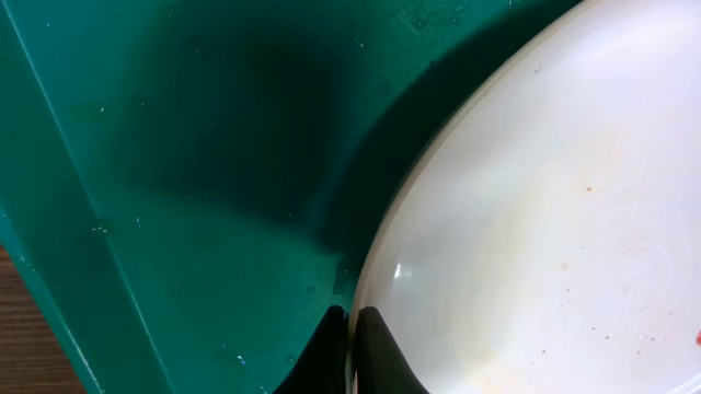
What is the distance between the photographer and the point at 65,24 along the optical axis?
85mm

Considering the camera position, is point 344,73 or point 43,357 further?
point 43,357

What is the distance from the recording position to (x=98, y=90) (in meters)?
0.091

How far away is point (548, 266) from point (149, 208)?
0.427 ft

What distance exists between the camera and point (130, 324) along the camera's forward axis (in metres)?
0.117

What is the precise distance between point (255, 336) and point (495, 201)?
0.309 feet

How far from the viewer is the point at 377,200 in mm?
108

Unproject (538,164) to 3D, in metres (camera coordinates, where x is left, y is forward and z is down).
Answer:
(-0.058, 0.109, -0.010)

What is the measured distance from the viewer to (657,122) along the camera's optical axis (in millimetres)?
106

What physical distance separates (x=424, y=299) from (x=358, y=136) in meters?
0.057

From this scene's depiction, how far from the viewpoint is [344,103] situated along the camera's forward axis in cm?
9.6

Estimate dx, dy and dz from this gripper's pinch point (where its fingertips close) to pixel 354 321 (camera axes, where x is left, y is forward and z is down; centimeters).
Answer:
(-0.2, 0.7, 0.2)

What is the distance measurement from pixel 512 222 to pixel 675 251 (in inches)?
2.45

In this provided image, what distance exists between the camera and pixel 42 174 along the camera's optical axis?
0.303ft

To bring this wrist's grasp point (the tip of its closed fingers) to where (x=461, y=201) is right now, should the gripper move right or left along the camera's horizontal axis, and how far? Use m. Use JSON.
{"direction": "right", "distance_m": 0.035}

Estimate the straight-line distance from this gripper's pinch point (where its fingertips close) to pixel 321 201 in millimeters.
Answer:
36

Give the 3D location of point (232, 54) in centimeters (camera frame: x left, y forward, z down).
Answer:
(3.0, 9.0, -3.7)

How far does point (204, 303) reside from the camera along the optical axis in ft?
0.391

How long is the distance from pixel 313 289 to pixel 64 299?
72 millimetres

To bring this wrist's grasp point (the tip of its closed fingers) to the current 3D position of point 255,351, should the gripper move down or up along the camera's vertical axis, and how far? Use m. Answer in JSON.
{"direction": "down", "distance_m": 0.022}

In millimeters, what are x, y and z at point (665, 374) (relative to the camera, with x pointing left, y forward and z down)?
(-129, 145, 73)

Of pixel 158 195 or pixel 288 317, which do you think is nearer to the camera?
pixel 158 195

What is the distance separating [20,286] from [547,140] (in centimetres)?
17.4

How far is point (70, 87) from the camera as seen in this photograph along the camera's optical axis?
9.0 centimetres

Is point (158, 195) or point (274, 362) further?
point (274, 362)
